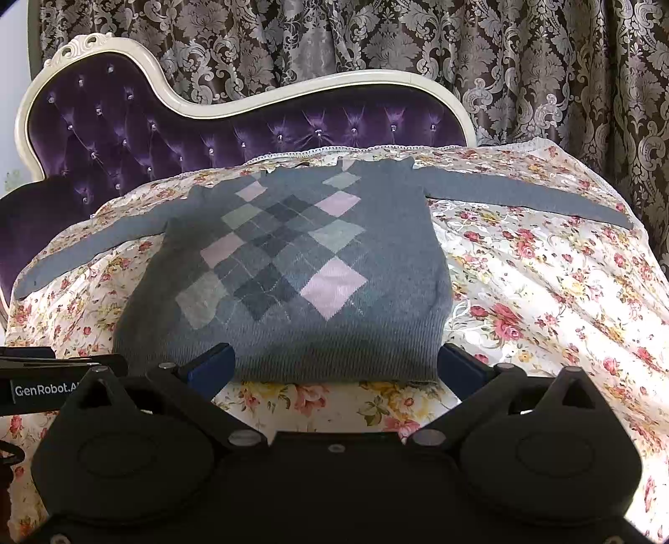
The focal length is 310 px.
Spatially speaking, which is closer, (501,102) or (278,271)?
(278,271)

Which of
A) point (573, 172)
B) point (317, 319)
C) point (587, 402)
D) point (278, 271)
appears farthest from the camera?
point (573, 172)

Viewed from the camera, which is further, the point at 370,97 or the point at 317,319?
the point at 370,97

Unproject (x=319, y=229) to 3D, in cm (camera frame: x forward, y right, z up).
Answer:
(40.9, -2.5, 6.7)

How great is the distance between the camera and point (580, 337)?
9.35 inches

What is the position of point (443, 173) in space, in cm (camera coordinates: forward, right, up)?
(52.8, 19.0, 19.6)

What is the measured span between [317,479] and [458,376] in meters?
0.08

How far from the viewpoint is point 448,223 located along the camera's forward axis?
0.40 meters

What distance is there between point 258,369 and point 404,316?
0.440ft

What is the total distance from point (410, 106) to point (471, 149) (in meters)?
0.18

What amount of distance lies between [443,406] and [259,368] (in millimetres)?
146

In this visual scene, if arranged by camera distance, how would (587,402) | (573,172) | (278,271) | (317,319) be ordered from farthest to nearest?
(573,172)
(278,271)
(317,319)
(587,402)

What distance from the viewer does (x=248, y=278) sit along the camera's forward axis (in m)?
0.34

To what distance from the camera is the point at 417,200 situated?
0.44 m

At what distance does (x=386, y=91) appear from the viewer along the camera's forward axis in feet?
2.15

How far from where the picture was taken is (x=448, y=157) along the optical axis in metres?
0.62

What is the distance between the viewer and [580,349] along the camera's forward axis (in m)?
0.23

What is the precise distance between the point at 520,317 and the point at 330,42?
72.4 centimetres

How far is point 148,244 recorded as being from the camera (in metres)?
0.46

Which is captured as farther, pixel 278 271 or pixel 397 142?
pixel 397 142

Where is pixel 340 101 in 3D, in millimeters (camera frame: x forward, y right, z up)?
(667, 5, 428)

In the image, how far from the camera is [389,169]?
1.790 feet

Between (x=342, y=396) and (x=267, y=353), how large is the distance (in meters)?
0.08
